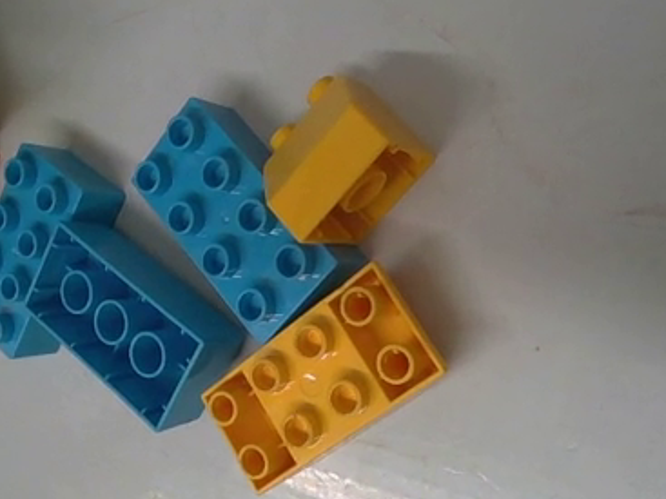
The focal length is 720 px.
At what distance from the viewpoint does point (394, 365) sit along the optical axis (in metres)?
0.168

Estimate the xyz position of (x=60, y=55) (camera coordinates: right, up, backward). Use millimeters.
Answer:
(-92, 65, -243)

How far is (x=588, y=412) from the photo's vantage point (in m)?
0.165

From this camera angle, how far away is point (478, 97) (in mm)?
179

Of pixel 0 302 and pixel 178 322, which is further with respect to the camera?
pixel 0 302

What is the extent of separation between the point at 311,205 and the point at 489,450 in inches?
2.96

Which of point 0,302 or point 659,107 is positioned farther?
point 0,302

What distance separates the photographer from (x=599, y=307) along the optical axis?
0.165 meters

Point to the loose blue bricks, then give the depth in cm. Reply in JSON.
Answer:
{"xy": [113, 311], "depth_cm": 20.7}

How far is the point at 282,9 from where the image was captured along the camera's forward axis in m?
0.204

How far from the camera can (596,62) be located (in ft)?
0.546

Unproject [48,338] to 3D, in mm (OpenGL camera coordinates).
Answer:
(-96, -30, -235)

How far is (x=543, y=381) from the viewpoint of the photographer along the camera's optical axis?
0.558 feet

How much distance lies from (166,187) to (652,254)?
0.406 feet

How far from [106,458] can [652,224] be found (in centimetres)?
18.1

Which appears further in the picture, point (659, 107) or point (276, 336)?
point (276, 336)

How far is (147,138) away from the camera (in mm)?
226

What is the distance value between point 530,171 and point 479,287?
3.0cm
